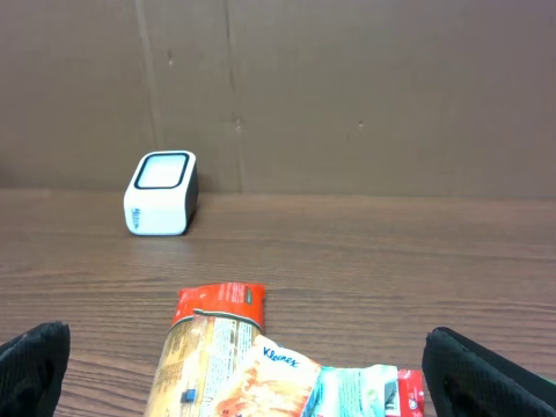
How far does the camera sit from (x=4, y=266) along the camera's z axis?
0.462 metres

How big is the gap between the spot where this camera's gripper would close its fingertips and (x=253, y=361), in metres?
0.179

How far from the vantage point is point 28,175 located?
2.386 ft

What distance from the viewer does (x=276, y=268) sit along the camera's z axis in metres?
0.449

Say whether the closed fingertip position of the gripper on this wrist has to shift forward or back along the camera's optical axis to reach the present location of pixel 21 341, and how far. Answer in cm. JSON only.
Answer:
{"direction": "back", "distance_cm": 1.9}

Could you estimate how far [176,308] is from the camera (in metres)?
0.353

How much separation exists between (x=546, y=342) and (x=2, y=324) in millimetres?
515

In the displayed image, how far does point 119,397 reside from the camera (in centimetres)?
28.9

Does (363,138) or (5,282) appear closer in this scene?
(5,282)

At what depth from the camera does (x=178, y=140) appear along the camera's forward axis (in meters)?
0.637

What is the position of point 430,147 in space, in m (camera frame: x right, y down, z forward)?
(0.225, -0.091, 0.578)

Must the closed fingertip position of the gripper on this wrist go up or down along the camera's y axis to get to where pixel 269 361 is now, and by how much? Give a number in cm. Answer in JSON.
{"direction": "down", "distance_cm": 7.1}

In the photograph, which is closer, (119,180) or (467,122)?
(467,122)

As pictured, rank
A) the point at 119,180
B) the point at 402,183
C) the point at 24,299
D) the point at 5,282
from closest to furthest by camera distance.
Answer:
1. the point at 24,299
2. the point at 5,282
3. the point at 402,183
4. the point at 119,180

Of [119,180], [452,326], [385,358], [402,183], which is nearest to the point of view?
[385,358]

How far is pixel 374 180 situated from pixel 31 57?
2.046 ft

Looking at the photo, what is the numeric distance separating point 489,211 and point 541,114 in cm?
14.5

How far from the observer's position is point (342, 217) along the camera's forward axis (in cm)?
56.4

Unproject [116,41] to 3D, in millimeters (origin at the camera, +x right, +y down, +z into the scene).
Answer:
(-261, -271, 582)

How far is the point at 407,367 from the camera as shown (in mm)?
316

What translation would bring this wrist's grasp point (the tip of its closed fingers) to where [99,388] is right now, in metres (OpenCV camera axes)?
(-0.139, 0.114, 0.202)

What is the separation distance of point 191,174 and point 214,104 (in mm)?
133

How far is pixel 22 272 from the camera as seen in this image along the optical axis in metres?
0.450

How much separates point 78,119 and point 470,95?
0.640 m

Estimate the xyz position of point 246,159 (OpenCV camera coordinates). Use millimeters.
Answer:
(-55, -83, 632)

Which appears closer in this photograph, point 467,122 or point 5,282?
point 5,282

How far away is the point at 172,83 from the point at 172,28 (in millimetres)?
83
